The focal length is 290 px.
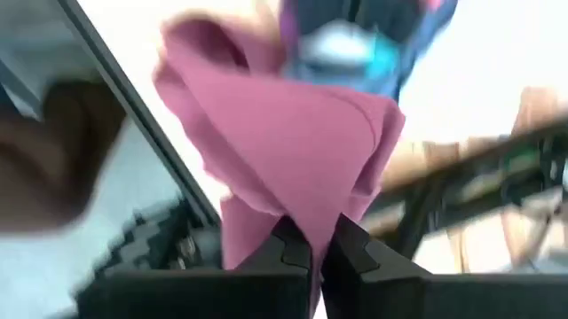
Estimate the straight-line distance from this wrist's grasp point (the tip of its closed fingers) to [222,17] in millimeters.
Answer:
183

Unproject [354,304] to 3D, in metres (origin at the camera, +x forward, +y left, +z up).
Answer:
(0.062, -0.015, -0.031)

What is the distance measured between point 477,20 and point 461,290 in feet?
0.880

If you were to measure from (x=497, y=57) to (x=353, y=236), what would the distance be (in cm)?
25.7

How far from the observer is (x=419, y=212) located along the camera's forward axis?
0.282m

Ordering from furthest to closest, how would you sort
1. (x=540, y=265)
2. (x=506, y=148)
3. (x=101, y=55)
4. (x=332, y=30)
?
(x=540, y=265) > (x=506, y=148) > (x=101, y=55) > (x=332, y=30)

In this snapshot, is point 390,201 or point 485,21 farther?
point 390,201

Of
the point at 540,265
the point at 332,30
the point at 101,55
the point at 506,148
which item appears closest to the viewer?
the point at 332,30

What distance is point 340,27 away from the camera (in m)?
0.191

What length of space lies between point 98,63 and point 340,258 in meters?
0.248

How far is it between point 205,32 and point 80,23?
0.096 m

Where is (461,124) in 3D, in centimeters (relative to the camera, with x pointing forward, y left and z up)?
(26.4, -16.4, 3.4)

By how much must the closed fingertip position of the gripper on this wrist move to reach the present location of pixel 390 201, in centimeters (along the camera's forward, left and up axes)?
(17.8, -9.5, -2.2)

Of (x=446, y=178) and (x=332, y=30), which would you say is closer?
(x=332, y=30)

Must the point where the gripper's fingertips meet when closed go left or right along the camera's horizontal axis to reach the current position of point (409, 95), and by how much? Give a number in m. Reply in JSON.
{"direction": "right", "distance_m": 0.099}

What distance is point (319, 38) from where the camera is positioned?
0.641ft

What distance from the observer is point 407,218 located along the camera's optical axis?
28.4 cm

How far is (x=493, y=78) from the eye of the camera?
0.248 m

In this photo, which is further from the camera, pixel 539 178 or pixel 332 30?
pixel 539 178

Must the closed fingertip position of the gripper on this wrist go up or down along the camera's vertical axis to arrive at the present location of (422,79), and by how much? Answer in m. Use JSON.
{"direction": "up", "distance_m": 0.089}

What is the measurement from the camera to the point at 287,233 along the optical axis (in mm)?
75

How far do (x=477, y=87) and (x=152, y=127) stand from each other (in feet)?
0.947

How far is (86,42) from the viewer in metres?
0.222

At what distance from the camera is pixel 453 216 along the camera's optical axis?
0.295 meters

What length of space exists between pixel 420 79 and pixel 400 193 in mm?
111

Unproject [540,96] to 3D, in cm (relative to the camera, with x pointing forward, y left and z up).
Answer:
(25.6, -23.0, 5.9)

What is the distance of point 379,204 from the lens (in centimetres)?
29.0
